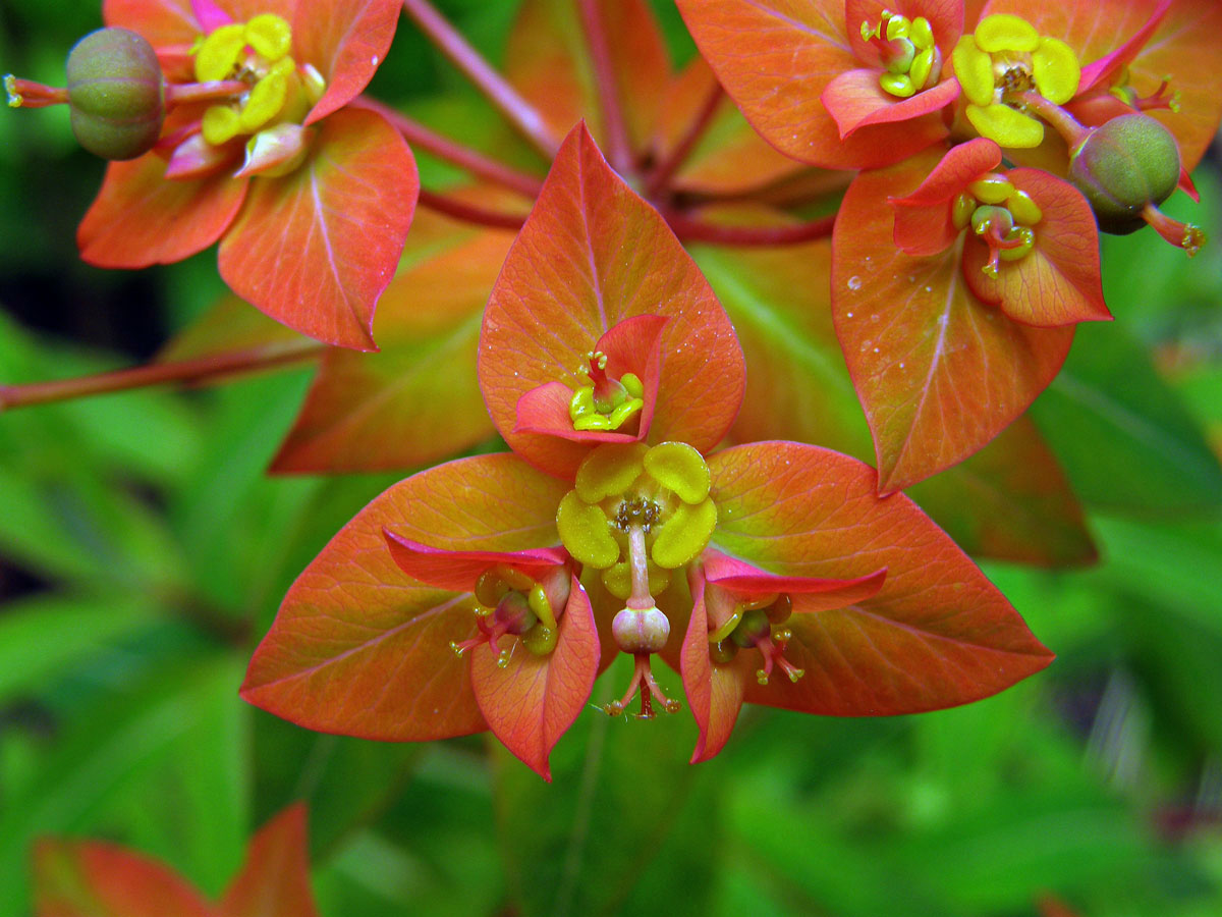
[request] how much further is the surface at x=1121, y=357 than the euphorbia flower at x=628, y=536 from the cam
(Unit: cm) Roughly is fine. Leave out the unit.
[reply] 3
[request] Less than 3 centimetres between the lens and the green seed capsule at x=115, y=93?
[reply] No
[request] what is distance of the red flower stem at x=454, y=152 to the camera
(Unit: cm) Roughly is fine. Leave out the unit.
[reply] 7
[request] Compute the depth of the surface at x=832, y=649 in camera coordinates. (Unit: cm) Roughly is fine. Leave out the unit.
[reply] 5
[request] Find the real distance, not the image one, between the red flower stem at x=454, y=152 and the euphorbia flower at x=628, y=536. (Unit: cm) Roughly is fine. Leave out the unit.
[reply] 3
